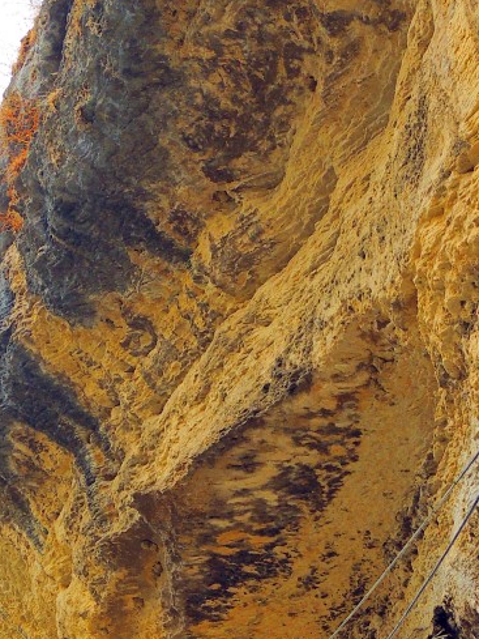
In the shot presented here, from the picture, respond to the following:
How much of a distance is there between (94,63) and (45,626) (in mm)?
8018

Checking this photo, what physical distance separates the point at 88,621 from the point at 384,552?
402 cm

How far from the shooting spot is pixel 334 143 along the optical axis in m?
13.1

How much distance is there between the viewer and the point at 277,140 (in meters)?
13.5

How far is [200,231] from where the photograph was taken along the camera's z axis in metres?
14.3

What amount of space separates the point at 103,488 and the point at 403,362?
15.9 ft

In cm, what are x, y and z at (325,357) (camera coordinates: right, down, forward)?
(71, 31, 1221)

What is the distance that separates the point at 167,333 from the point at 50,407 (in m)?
2.13

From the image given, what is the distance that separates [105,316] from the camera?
608 inches

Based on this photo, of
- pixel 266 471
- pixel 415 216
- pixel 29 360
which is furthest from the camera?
pixel 29 360

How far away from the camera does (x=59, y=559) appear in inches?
688

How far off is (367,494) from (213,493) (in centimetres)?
145

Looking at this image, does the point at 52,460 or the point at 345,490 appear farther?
the point at 52,460

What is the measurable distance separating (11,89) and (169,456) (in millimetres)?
5065

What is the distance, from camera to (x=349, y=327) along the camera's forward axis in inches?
473

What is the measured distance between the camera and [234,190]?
45.6 feet

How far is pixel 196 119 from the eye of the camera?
44.8ft

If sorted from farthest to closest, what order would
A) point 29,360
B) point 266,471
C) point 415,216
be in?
point 29,360 > point 266,471 > point 415,216

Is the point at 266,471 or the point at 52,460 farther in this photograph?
the point at 52,460

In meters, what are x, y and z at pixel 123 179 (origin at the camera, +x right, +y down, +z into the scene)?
(-1.10, -1.32, 14.31)

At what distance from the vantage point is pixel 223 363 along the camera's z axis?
14.0 meters

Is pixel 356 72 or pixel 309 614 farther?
pixel 309 614

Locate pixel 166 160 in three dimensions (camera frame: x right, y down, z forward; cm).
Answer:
(-68, -148, 1403)
